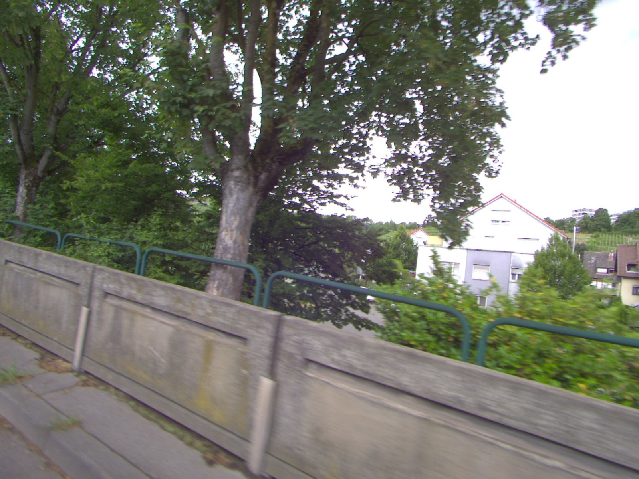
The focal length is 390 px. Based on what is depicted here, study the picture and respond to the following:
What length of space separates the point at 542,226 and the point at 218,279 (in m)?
36.2

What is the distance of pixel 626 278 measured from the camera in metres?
55.0

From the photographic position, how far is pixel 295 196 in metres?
10.3

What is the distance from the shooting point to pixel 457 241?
600 cm

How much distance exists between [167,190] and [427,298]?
738 cm

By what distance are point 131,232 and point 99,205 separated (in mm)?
3306

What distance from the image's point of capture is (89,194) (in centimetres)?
880

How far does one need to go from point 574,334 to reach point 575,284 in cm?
3033

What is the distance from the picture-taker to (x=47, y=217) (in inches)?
444

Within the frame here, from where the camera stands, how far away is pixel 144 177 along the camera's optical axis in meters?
9.55

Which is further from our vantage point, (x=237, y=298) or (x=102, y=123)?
(x=102, y=123)

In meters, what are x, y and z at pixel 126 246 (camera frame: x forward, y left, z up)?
(7.89, 3.74, -0.14)

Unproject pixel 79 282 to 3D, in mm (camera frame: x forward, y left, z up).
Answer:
(3562, 2080, -361)

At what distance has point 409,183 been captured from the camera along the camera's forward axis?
8.21m

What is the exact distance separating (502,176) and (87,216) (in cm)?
1006

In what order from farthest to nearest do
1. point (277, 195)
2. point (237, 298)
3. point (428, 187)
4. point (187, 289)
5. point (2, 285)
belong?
point (187, 289) → point (277, 195) → point (428, 187) → point (237, 298) → point (2, 285)

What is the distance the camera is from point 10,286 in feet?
14.5

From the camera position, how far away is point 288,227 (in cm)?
920

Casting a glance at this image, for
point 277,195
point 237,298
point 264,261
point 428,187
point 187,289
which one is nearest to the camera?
point 237,298

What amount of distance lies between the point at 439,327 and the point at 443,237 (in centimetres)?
157

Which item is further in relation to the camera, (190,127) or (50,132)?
(50,132)

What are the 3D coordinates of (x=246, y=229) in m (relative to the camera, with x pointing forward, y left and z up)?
(6.76, 1.23, 0.15)

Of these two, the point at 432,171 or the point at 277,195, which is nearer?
the point at 432,171
